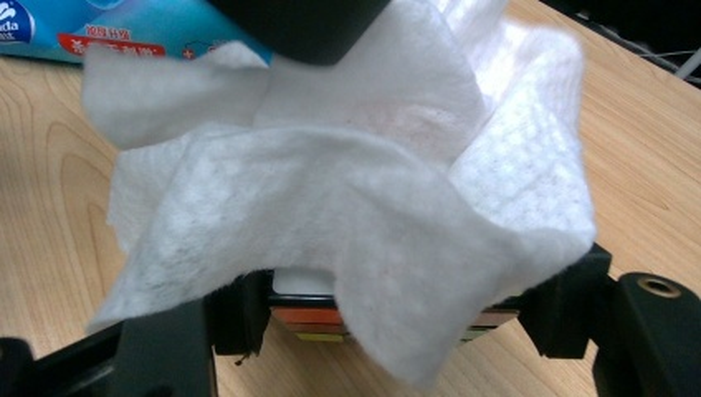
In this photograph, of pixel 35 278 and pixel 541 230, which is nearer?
pixel 541 230

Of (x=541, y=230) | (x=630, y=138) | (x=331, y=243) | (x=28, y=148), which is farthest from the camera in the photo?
(x=630, y=138)

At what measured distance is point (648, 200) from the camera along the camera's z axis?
23.6 centimetres

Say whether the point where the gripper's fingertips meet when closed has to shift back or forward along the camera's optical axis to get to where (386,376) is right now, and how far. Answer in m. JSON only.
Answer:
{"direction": "forward", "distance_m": 0.038}

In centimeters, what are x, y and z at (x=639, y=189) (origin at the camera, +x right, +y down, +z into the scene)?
(19.6, -0.6, 24.1)

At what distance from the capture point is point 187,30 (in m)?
0.21

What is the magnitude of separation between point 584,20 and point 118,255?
7.573ft

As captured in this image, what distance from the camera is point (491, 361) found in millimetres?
160

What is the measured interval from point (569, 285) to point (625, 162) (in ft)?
0.82

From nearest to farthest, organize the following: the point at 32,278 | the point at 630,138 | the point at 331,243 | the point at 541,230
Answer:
the point at 541,230 < the point at 331,243 < the point at 32,278 < the point at 630,138

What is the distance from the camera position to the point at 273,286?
7.9 centimetres

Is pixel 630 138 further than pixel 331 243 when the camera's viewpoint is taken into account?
Yes

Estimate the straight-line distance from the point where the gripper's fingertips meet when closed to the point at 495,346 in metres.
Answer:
0.10

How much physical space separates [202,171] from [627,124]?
335 mm

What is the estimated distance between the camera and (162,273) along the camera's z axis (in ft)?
0.20

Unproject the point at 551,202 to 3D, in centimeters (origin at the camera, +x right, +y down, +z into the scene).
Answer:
(3.1, 0.1, 5.5)

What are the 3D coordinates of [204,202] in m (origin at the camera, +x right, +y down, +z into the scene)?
(-0.027, 0.001, 0.066)

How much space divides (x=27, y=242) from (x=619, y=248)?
308mm

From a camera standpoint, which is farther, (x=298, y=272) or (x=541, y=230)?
(x=298, y=272)

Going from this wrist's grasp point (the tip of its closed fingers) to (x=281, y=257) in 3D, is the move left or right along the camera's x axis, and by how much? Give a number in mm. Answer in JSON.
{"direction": "left", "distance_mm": 22}

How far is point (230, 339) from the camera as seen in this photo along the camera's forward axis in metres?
0.07

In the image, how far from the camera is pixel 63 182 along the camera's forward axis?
0.18 metres

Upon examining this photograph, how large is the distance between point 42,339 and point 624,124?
1.269 ft

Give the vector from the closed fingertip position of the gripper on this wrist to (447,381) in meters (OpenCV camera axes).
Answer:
(0.033, 0.072, 0.040)

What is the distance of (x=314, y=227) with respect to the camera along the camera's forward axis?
0.264ft

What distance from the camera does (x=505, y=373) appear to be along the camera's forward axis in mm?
158
